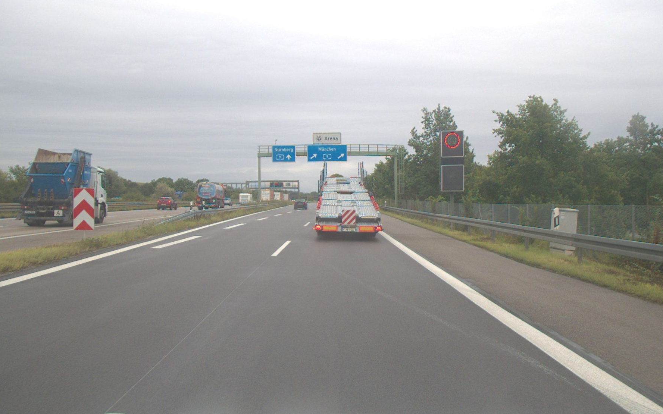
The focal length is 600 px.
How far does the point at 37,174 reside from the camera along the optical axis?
28547 mm

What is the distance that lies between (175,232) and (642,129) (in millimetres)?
49644

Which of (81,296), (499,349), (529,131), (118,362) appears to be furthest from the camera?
(529,131)

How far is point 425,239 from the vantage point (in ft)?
78.9

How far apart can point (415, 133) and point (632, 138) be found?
74.5 feet

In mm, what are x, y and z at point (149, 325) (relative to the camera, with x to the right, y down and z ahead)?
(-2246, 1391, 7469)

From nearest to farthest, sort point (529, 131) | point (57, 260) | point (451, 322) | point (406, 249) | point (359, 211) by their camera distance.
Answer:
1. point (451, 322)
2. point (57, 260)
3. point (406, 249)
4. point (359, 211)
5. point (529, 131)

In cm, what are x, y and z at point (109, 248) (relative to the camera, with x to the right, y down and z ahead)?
(-669, 119, 1829)

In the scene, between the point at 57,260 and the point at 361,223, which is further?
the point at 361,223

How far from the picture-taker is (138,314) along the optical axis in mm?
7976

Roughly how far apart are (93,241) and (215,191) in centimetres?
5866

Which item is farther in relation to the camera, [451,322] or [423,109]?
[423,109]

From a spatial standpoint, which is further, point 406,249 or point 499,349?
point 406,249

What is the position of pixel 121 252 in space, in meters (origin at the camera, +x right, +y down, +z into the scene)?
(-5.83, 1.20, 16.85)

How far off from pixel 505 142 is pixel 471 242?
28.7 meters

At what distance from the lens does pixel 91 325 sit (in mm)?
7299

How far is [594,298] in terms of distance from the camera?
9.82 meters

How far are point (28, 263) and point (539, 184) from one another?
1587 inches

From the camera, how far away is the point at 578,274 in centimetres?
1267

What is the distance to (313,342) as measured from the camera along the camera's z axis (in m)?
6.60

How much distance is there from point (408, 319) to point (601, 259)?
34.3 feet

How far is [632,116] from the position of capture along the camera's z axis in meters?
59.9

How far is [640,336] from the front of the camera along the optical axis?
7.05 metres
